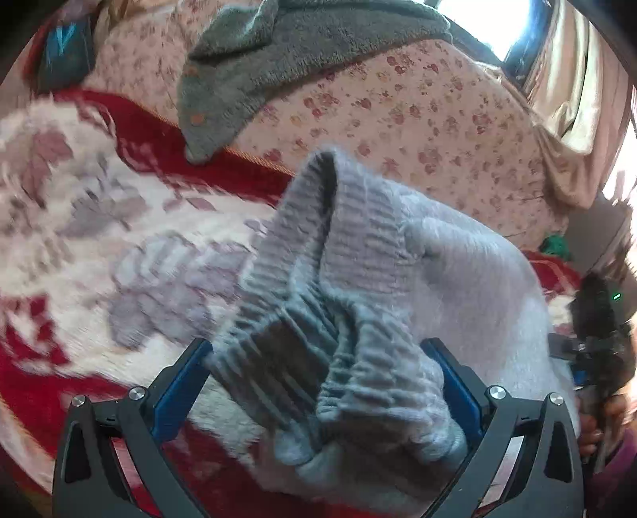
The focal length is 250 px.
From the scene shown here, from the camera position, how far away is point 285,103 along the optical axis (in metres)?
0.385

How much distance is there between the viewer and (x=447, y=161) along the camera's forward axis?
0.452 meters

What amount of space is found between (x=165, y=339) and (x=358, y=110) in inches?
19.02

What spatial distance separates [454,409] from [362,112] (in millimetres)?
494

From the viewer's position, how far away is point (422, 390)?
0.064m

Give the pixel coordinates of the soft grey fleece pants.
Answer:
(458, 279)

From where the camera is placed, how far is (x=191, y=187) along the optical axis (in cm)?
32.5

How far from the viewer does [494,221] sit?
1.645 ft

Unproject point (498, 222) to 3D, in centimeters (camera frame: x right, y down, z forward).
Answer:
(47.8, -12.1, 50.5)

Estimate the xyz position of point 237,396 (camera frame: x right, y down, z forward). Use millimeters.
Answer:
(-34, 54, 90)

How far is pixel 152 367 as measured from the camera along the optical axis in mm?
118

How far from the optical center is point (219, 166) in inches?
14.78

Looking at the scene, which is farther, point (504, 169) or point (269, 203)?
point (504, 169)

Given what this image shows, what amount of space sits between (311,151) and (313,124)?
57mm

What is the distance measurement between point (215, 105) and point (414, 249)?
1.398 ft

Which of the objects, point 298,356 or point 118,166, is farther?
point 118,166

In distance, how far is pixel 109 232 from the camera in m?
0.184
